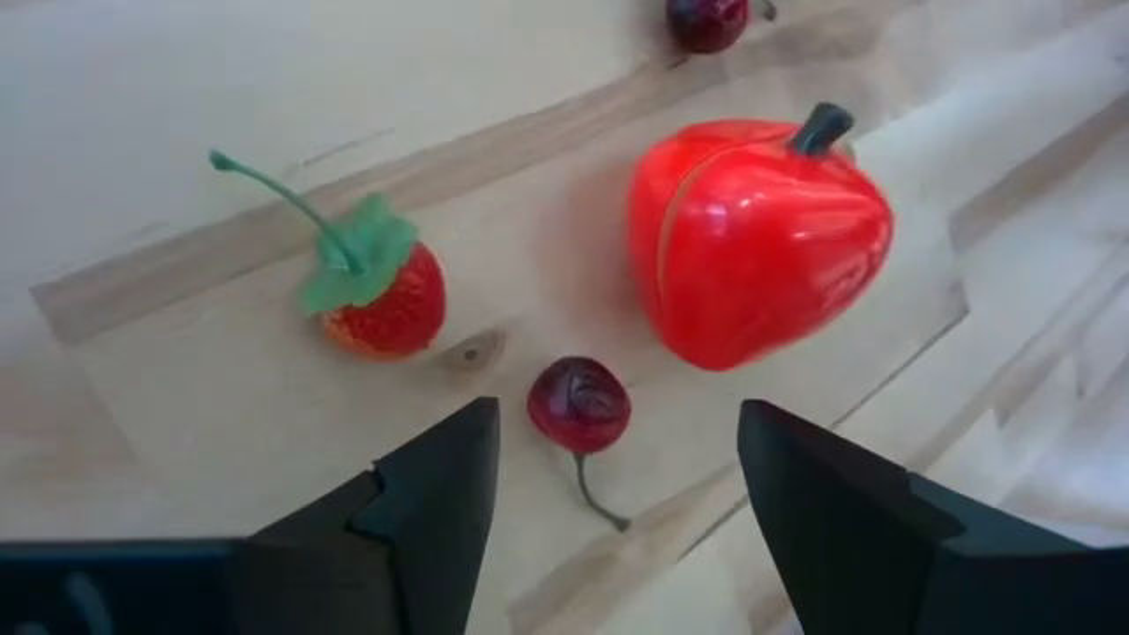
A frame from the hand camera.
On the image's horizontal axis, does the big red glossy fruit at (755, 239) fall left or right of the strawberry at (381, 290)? Right.
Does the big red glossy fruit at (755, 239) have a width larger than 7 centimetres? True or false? False.
